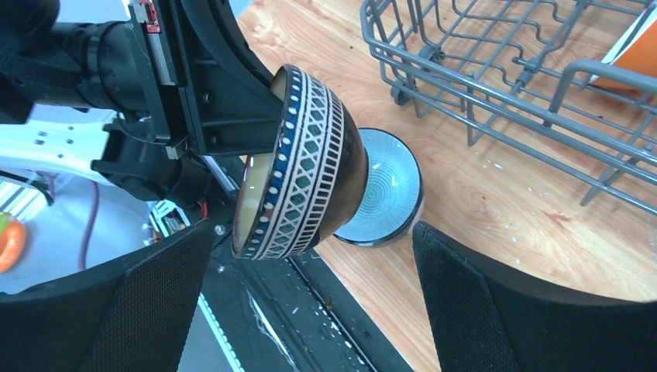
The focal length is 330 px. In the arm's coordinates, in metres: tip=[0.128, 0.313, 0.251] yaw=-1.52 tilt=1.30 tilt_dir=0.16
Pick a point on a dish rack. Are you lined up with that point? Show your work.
Dish rack: pixel (484, 57)
Where the gripper would land if lowered vertically: (404, 287)
Gap right in the image: about 0.124 m
Gap up in the image: about 0.260 m
Image right, in the arm's axes = (cos(yaw), sin(yaw)) = (cos(-1.52), sin(-1.52)) = (0.051, -0.999)
Image up, in the arm's axes = (-sin(yaw), cos(yaw)) = (0.999, 0.051)
Move = gap right * image right + gap up * image up = 0.124 * (0.051, -0.999) + 0.260 * (0.999, 0.051) = (0.266, -0.111) m
Goal = tip + move = (0.128, 0.313) + (0.266, -0.111) = (0.394, 0.202) m
Distance to move = sqrt(0.266^2 + (-0.111)^2) = 0.288 m
Lined up (within 0.02 m)? 0.288 >= 0.02, so no
